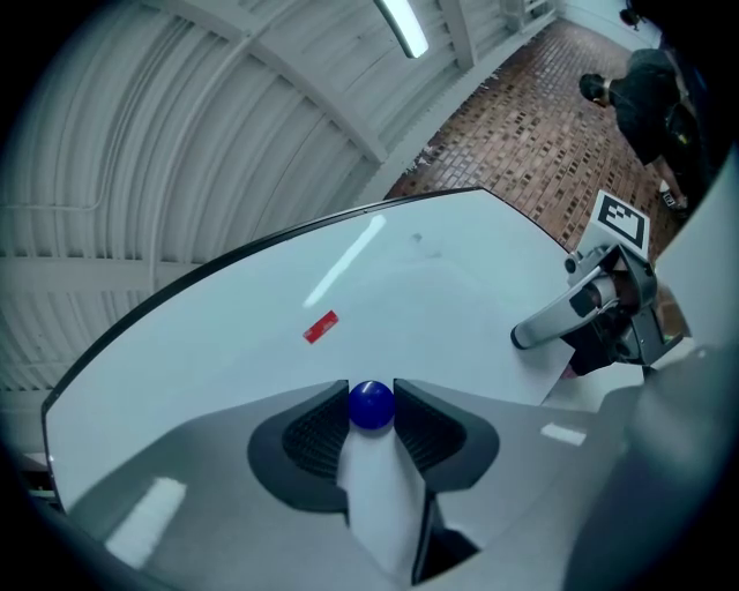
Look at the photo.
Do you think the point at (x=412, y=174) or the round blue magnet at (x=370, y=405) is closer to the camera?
The round blue magnet at (x=370, y=405).
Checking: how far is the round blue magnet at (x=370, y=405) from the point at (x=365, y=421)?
10mm.
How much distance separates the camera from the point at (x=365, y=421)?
87mm.
